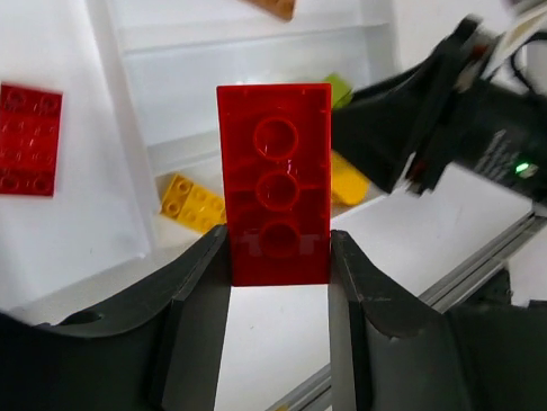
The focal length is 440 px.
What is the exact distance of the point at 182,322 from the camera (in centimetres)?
8.8

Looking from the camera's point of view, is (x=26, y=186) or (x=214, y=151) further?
(x=214, y=151)

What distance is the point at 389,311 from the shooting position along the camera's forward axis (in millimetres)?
79

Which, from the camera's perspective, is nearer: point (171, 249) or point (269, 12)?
point (171, 249)

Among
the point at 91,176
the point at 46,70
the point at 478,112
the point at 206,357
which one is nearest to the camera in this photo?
the point at 206,357

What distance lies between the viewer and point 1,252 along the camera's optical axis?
0.891 feet

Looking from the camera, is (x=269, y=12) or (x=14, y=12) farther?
(x=269, y=12)

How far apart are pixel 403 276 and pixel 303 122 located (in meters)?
0.446

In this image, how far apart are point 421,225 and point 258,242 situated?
1.457 feet

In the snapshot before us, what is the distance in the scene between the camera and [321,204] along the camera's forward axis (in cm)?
13.4

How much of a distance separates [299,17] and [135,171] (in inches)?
7.88

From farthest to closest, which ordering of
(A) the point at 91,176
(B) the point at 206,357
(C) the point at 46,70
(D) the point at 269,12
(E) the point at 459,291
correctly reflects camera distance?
(E) the point at 459,291, (D) the point at 269,12, (A) the point at 91,176, (C) the point at 46,70, (B) the point at 206,357

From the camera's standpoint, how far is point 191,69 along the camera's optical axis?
330mm

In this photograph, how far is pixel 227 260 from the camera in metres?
0.140

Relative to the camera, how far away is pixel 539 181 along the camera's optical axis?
24.7cm

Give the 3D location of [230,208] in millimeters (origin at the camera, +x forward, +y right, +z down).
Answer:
(134, -13, 1)

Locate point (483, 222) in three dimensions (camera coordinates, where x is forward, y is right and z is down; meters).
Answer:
(0.636, 0.308, 0.025)

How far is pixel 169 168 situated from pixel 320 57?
18.0 centimetres

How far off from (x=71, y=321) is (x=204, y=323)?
36 millimetres

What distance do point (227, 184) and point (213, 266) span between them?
0.087ft

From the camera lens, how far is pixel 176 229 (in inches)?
13.31

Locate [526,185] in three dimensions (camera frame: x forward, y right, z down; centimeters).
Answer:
(25.2, 14.9, -1.2)

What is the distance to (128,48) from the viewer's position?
0.985ft
